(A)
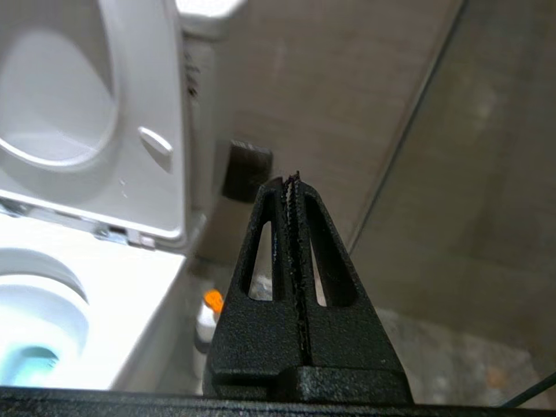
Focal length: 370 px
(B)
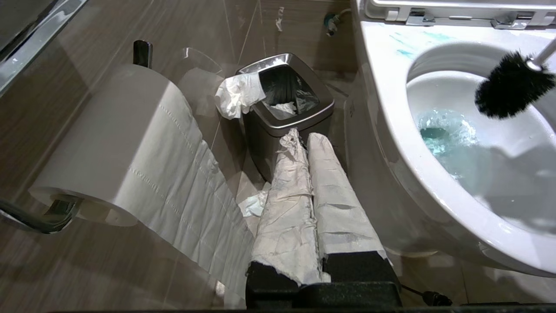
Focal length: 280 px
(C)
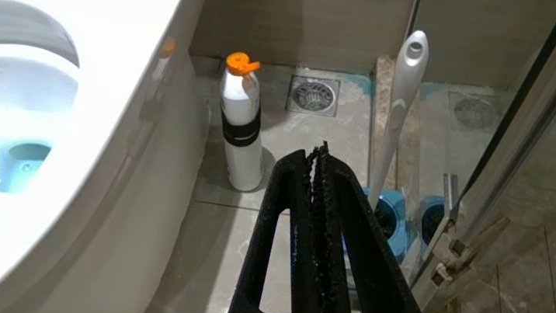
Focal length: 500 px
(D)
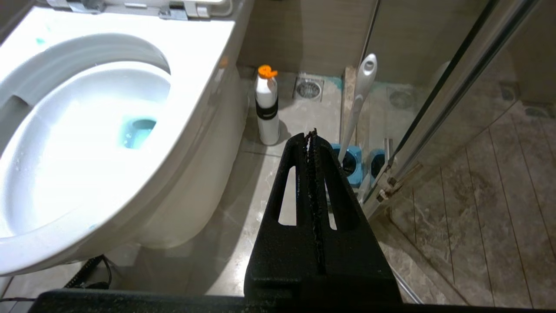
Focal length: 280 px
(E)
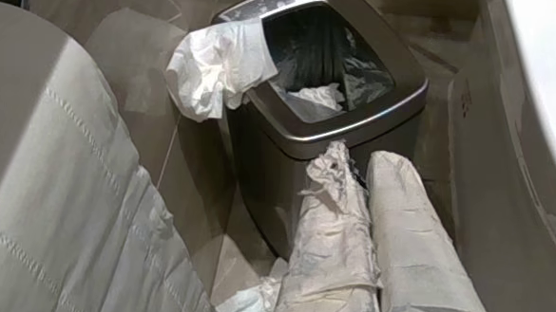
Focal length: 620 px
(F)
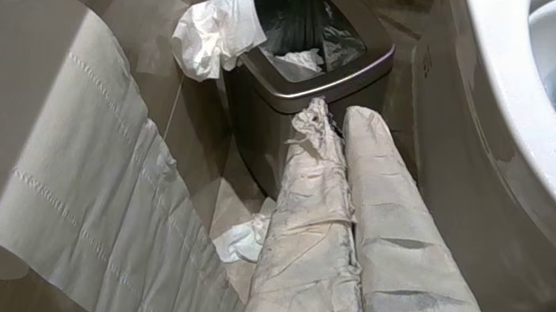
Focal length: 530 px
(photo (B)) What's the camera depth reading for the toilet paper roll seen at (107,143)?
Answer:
roughly 18 cm
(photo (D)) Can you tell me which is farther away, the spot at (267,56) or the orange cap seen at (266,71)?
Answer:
the spot at (267,56)
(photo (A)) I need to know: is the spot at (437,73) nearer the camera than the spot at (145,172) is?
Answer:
nope
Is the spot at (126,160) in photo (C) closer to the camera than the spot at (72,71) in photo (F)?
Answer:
nope
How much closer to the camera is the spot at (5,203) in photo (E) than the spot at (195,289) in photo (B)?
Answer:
36 cm
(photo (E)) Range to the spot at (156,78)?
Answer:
roughly 57 cm
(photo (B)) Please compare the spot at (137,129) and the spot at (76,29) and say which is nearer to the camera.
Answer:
the spot at (137,129)
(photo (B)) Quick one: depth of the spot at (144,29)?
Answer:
roughly 32 cm
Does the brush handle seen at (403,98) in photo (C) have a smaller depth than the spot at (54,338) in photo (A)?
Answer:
yep
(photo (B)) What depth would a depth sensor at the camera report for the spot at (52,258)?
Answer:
roughly 24 cm
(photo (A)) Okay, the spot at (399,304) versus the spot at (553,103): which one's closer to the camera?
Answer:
the spot at (553,103)
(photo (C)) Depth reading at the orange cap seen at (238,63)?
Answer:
roughly 69 cm
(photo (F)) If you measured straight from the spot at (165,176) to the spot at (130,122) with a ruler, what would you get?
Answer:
roughly 6 cm
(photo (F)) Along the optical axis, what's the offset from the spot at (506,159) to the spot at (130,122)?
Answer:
roughly -17 cm
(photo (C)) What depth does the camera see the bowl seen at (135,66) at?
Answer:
roughly 49 cm
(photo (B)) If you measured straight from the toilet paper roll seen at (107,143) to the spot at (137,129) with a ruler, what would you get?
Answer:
roughly 2 cm
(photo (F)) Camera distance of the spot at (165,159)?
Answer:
roughly 30 cm
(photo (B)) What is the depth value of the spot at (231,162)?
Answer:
roughly 74 cm
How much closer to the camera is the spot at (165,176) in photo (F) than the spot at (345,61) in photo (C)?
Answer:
74 cm
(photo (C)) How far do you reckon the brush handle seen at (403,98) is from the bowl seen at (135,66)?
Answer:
roughly 26 cm
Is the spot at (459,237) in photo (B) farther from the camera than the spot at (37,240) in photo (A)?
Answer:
nope
